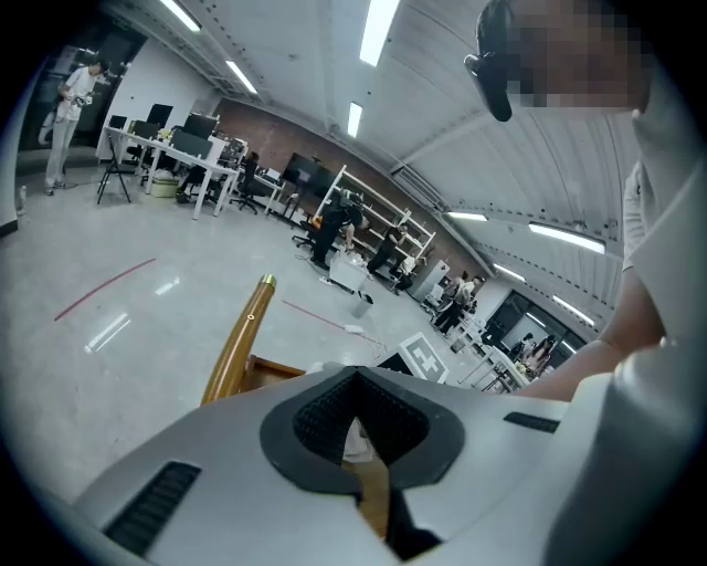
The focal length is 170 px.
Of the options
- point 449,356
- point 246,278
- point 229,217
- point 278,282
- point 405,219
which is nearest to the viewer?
point 246,278

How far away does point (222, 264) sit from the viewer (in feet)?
4.59

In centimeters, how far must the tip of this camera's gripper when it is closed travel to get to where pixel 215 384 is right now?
13.3

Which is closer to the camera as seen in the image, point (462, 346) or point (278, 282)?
point (278, 282)

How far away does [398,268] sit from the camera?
421.6 centimetres

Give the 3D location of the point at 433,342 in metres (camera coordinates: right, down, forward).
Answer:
(1.537, 1.078, 2.910)

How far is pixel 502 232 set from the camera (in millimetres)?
3032

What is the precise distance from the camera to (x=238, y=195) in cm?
371.5

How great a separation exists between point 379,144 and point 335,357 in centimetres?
430.2

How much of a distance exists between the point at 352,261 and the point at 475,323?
3.03 metres

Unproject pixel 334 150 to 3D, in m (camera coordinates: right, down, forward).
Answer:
(-0.487, -3.567, 3.713)

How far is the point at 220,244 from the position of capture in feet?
5.31

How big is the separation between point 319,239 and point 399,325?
1928 millimetres

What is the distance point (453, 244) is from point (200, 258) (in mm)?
6026

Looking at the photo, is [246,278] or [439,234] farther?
[439,234]

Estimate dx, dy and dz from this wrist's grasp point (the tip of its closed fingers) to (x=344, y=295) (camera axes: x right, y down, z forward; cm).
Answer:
(-13.0, 9.4, 228.2)

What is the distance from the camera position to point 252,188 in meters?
2.86

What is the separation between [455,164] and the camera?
2286mm

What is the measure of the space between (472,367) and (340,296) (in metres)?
3.24

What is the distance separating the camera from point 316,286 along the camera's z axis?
7.032 feet

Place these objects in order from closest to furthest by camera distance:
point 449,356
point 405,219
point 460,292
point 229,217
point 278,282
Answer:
point 278,282, point 229,217, point 449,356, point 460,292, point 405,219

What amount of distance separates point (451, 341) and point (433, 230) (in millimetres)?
3209

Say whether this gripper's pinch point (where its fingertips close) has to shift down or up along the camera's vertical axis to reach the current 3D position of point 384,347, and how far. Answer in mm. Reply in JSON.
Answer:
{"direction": "down", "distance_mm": 665}

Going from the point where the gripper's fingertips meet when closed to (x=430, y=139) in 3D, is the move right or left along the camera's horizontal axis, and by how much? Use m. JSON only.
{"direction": "right", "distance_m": 1.279}

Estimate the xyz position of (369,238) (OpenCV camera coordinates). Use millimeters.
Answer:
(471, -1320, 4548)

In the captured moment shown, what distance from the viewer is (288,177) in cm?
352.6

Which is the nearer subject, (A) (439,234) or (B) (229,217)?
(B) (229,217)
